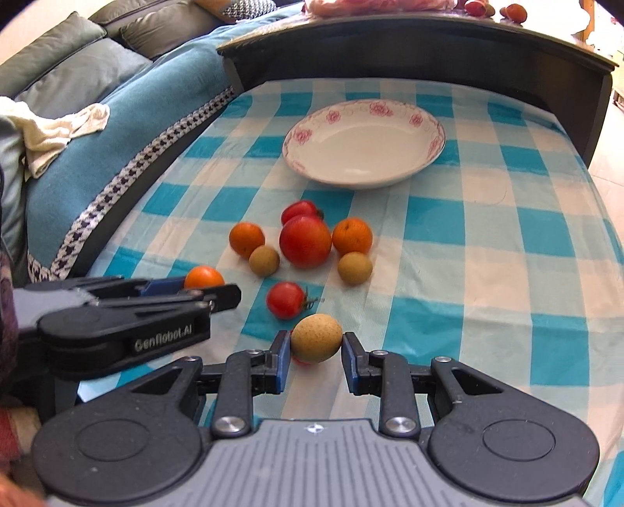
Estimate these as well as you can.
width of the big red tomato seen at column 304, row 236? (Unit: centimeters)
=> 4.3 cm
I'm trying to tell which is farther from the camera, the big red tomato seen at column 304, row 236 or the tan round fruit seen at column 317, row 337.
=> the big red tomato
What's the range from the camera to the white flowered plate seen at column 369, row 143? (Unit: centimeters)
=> 31.8 cm
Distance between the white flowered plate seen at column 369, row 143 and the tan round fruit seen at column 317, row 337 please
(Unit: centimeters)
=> 26.9 cm
